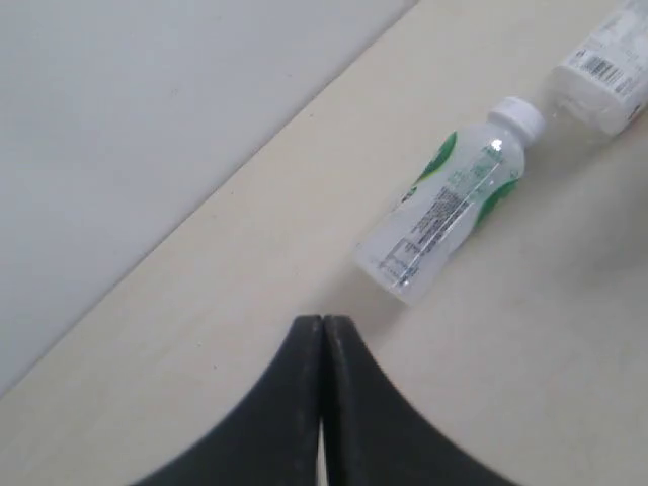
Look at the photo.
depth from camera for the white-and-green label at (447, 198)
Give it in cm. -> Close to 35.9 centimetres.
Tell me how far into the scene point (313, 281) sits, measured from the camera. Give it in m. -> Depth: 0.448 metres.
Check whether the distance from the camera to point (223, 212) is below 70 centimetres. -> yes
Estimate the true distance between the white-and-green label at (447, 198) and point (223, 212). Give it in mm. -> Just about 244 millimetres.
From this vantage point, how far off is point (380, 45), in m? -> Around 0.494 metres.
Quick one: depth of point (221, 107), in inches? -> Approximately 17.9 inches.
